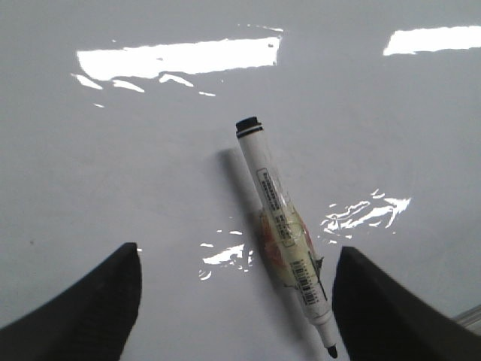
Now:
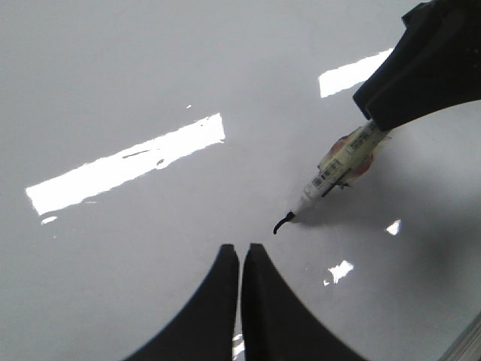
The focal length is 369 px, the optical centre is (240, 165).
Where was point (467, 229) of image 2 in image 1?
out of view
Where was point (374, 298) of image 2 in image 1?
[429, 233]
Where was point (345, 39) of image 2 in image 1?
out of view
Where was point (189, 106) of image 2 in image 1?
out of view
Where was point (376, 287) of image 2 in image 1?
[434, 225]
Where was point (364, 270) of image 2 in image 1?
[428, 206]
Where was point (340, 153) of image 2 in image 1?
moved
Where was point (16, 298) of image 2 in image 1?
[123, 112]
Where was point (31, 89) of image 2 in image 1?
out of view
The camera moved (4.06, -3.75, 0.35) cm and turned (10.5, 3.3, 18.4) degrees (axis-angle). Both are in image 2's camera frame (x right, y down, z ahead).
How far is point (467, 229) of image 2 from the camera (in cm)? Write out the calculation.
In image 1: out of view, so can't triangulate
Estimated depth ≈ 31.1 cm
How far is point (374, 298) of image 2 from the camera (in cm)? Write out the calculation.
In image 1: (429, 233)
Lens distortion: small
With the camera's turn undone = (429, 233) rotated by (-10.5, -3.3, -18.4) degrees = (432, 240)
Disparity in x = 432 − 374 = 58 px
Pixels from centre = 432 − 240 = 192 px
Depth = (focal length × move right − pixels from centre × move ahead) / disparity = (369 × 4.06 − 192 × 0.35) / 58 = (1498.14 − 67.2) / 58 = 1430.94 / 58 = 24.7 cm
